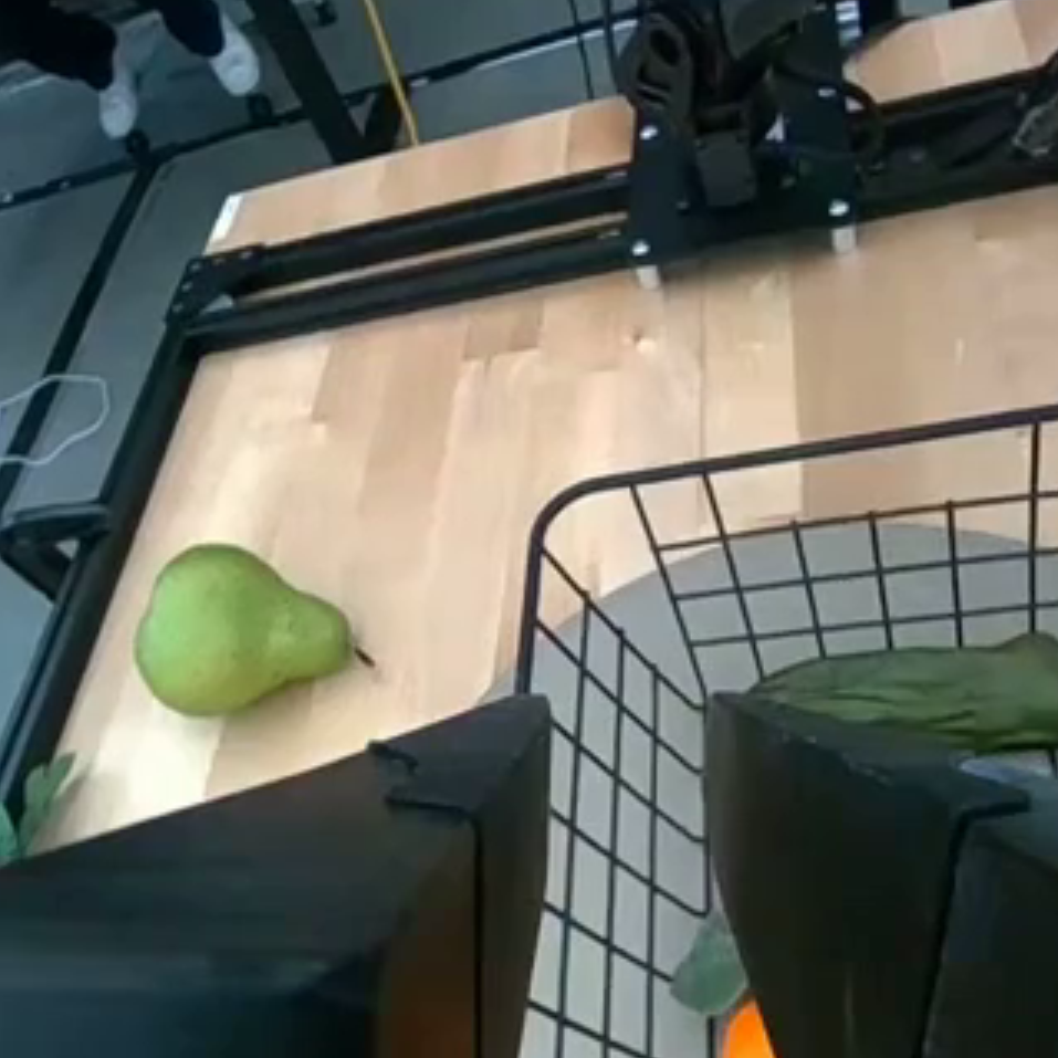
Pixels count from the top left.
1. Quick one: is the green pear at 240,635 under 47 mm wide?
nope
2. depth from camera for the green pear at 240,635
approx. 0.514 m
